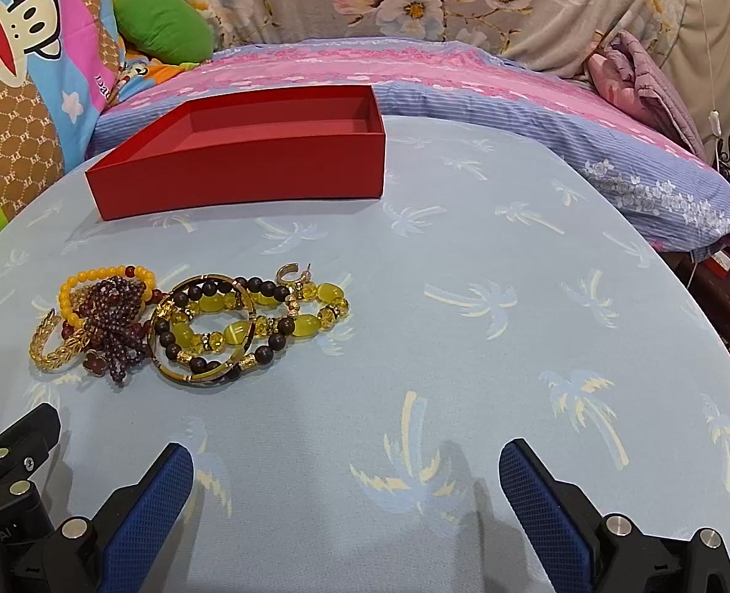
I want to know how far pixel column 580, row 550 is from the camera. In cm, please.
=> That's 5.8 centimetres.
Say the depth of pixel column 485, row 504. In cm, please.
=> Maybe 11.5 centimetres.
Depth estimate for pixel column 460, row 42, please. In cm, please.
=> The camera is 98.6 centimetres from pixel column 460, row 42.
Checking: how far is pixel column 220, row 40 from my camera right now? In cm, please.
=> I'd estimate 99.6 centimetres.
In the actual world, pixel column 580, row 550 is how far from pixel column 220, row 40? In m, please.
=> Around 1.412 metres, point to point.
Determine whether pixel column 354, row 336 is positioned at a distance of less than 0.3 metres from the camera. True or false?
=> True.
